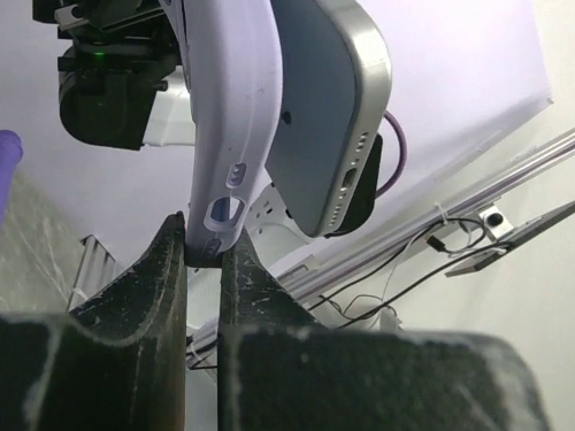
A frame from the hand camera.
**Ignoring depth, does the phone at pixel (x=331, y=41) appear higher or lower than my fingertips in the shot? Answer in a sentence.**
The phone at pixel (x=331, y=41) is higher in the shot.

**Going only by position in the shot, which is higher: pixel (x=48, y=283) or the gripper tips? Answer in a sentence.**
In the shot, the gripper tips appear higher than pixel (x=48, y=283).

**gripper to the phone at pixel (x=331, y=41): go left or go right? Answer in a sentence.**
To line up with the phone at pixel (x=331, y=41), the gripper must shift right.

